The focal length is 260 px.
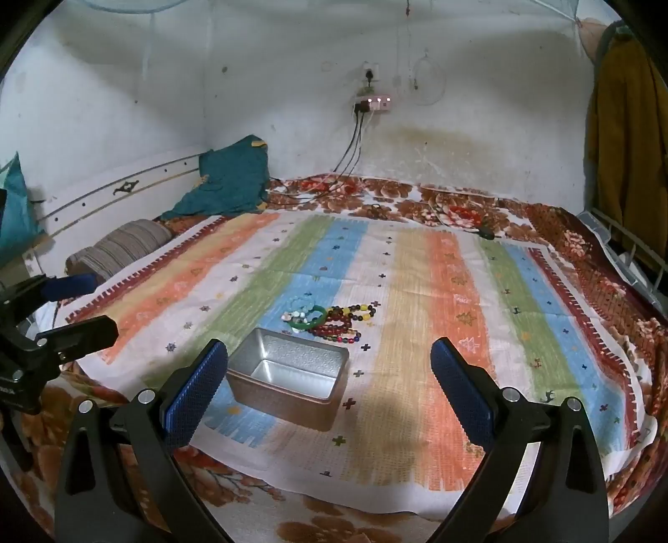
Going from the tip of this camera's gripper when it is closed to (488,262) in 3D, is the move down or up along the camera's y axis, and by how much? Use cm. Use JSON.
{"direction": "up", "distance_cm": 6.6}

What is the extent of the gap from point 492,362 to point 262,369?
0.375 m

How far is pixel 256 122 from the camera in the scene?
1153mm

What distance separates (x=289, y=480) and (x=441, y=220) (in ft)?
3.055

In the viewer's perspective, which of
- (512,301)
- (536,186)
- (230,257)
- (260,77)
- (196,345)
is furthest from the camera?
(260,77)

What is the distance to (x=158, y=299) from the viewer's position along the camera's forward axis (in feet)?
1.635

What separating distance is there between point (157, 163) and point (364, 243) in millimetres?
1088

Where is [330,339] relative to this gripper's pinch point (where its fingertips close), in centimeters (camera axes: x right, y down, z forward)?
(-0.6, 7.6, 29.8)

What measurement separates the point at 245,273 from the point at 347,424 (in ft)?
1.424

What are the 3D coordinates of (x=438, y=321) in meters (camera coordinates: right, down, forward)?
(0.200, 0.093, 0.455)

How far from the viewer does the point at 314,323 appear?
0.458 metres

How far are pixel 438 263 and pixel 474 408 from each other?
623 millimetres

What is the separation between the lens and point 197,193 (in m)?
0.994

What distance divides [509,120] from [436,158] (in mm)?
427

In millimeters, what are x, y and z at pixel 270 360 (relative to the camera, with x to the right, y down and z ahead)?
(-97, 134, 373)

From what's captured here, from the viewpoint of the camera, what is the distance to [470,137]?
35.68 inches

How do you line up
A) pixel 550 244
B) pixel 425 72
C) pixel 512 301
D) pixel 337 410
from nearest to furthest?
pixel 337 410 → pixel 512 301 → pixel 550 244 → pixel 425 72

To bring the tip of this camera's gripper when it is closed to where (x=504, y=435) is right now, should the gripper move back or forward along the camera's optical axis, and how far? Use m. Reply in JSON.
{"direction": "back", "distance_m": 0.080}

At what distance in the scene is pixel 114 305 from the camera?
45.6 cm

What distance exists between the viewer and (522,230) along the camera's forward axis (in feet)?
2.644

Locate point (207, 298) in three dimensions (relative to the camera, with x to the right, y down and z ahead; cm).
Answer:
(-27.5, 5.4, 51.3)

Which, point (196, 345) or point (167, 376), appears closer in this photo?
point (167, 376)

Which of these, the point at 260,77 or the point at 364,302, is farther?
the point at 260,77

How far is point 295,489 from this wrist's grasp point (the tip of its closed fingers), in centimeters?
19.3

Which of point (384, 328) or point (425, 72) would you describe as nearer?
point (384, 328)

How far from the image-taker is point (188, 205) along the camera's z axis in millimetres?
960

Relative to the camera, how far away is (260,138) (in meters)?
1.192
